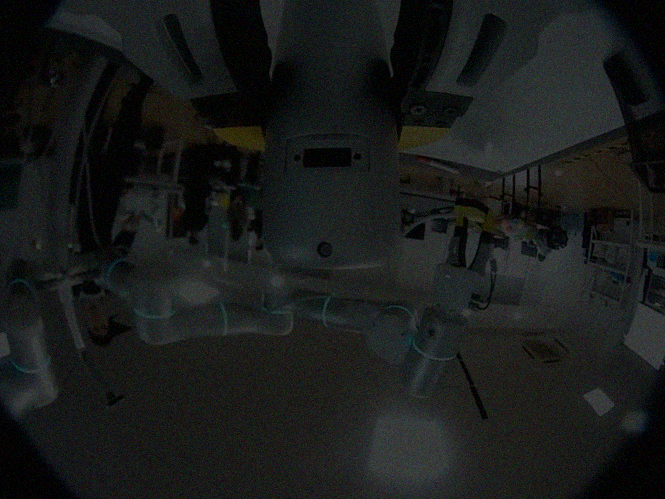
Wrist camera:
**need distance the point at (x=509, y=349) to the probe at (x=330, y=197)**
4.27 m

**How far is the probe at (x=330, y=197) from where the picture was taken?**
0.07 m

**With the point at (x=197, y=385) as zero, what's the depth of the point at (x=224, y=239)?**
2.88 m

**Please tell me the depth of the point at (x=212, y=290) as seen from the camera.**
4.08 m

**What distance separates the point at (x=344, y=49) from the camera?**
0.06 m

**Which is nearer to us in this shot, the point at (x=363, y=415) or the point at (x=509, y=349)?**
The point at (x=363, y=415)

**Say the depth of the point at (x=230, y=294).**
4.03 m

